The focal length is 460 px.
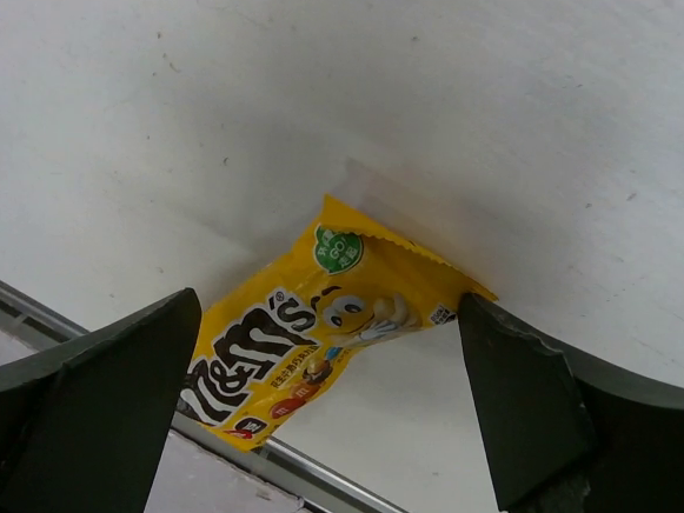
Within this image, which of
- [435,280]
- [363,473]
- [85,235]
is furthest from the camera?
[363,473]

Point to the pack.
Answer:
(310, 342)

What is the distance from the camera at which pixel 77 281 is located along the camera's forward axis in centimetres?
21.6

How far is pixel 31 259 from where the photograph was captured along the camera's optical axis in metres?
0.217

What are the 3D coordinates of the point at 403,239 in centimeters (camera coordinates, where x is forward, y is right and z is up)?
(13.4, 1.8, 0.5)

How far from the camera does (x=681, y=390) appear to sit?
0.244 ft

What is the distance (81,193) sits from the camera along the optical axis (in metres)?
0.182

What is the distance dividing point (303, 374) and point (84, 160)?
0.373ft

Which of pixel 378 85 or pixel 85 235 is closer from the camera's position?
pixel 378 85

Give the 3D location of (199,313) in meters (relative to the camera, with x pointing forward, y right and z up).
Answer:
(0.154, -0.047, -0.019)

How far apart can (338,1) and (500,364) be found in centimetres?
9.9

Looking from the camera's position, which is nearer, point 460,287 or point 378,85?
point 378,85

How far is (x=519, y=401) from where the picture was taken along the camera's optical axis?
0.100m

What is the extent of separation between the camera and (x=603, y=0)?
99 mm

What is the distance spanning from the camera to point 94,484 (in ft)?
0.299

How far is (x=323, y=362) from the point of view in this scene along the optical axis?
0.161 m

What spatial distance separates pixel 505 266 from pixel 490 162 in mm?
35

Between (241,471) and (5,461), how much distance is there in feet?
0.707
